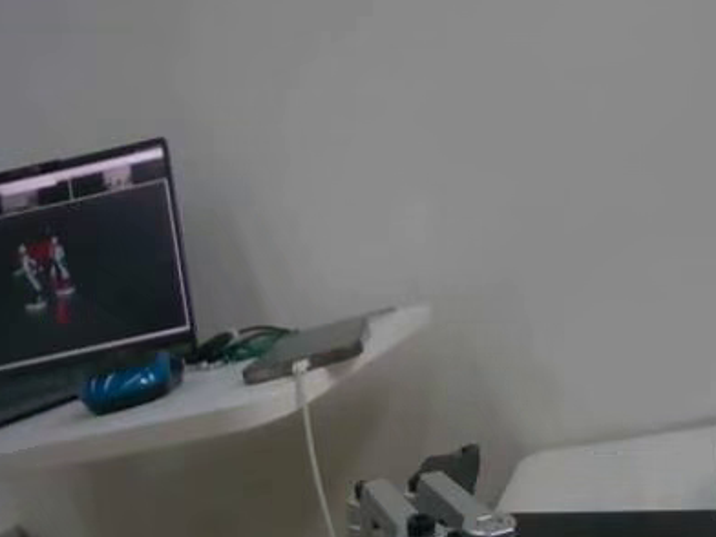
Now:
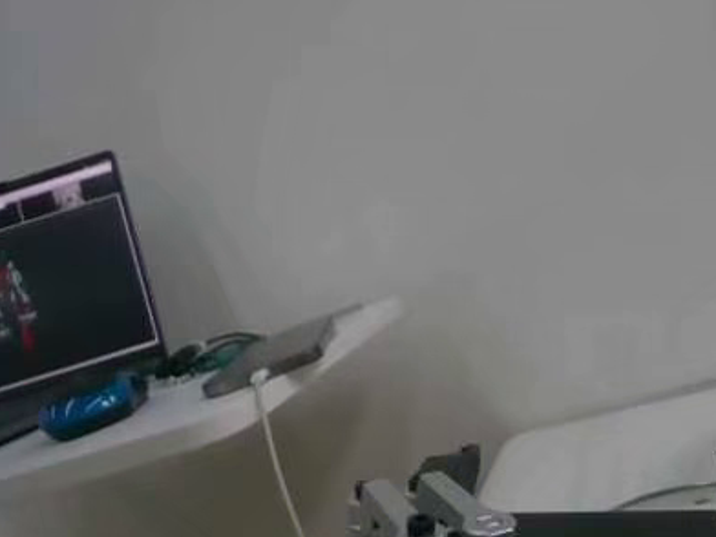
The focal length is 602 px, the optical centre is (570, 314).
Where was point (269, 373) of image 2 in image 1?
[309, 364]
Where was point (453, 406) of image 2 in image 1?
[472, 416]
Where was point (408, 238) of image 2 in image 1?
[443, 245]
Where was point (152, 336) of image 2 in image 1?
[183, 322]
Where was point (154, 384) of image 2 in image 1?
[187, 368]
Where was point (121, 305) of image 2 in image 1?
[157, 289]
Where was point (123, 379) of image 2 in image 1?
[163, 358]
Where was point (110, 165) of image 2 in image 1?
[161, 151]
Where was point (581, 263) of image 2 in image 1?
[614, 284]
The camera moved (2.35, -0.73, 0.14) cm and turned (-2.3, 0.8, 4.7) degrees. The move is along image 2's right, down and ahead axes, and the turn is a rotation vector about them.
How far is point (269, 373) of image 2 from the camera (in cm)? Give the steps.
Same point in image 1: (309, 364)
Lens distortion: small
With the camera's turn undone = (309, 364) rotated by (2.3, -0.8, -4.7) degrees = (304, 362)
Shift in x = 304 - 269 = 35 px
Pixels from centre = 304 - 570 = -266 px
Depth = (focal length × move right - pixels from centre × move ahead) / shift = (602 × 2.35 - (-266) × 0.14) / 35 = (1414.7 - (-37.24)) / 35 = 1451.94 / 35 = 41.5 cm
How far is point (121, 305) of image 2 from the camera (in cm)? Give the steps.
Same point in image 1: (157, 289)
Lens distortion: small
With the camera's turn undone = (157, 289) rotated by (2.3, -0.8, -4.7) degrees = (142, 299)
Shift in x = 142 - 121 = 21 px
Pixels from centre = 142 - 570 = -428 px
Depth = (focal length × move right - pixels from centre × move ahead) / shift = (602 × 2.35 - (-428) × 0.14) / 21 = (1414.7 - (-59.92)) / 21 = 1474.62 / 21 = 70.2 cm
